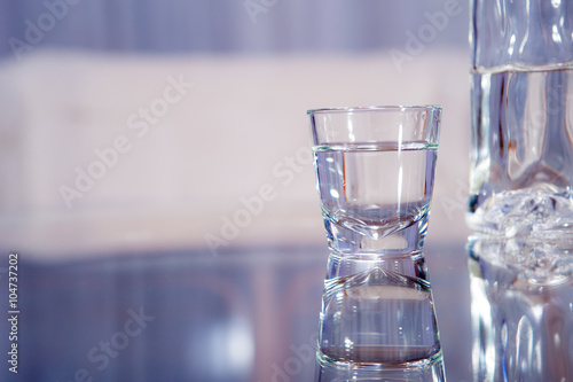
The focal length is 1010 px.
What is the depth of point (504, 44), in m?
0.550
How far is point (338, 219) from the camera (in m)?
0.410
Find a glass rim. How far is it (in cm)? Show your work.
Pixel: (376, 108)
Endpoints: (306, 110), (441, 107)
Apparent span = √((441 - 306)² + (110 - 107)²) = 135 px
Physical span ≈ 5.2 cm
Depth = focal length · physical span / apparent span = 1010 · 5.2 / 135 = 38.9 cm
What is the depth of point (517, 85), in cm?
54.0
